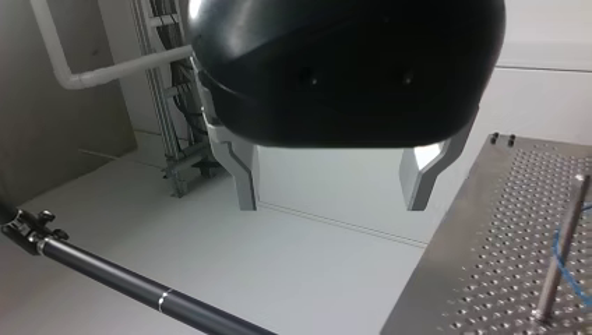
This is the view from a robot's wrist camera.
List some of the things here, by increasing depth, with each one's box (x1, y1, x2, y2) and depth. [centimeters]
- metal post: [535, 174, 591, 322], 41.1 cm
- black metal tube: [39, 239, 274, 335], 47.9 cm
- black metal tube: [0, 198, 18, 225], 62.0 cm
- black clamp: [0, 209, 68, 255], 64.1 cm
- white pipe: [31, 0, 193, 89], 155.5 cm
- metal post: [131, 0, 180, 159], 207.5 cm

